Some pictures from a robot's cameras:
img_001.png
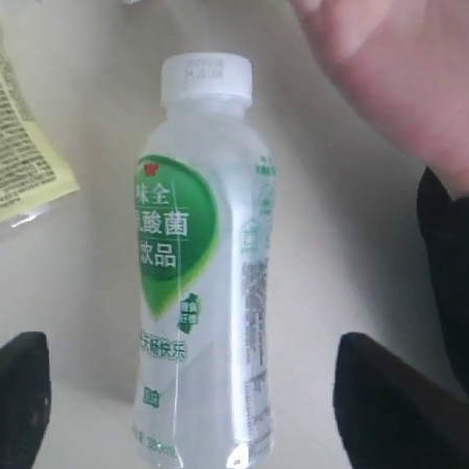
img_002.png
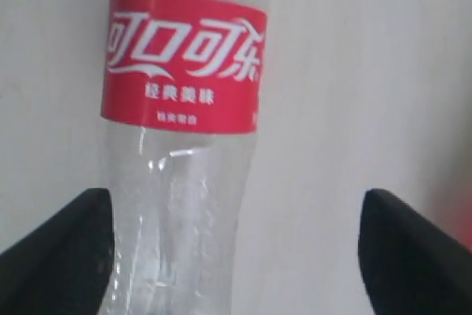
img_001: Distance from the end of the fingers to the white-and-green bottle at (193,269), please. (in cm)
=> Distance from the claw tips to the white-and-green bottle at (193,269) is estimated at 8.5 centimetres.
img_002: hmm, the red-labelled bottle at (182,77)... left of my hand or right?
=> The red-labelled bottle at (182,77) is positioned to the gripper's left.
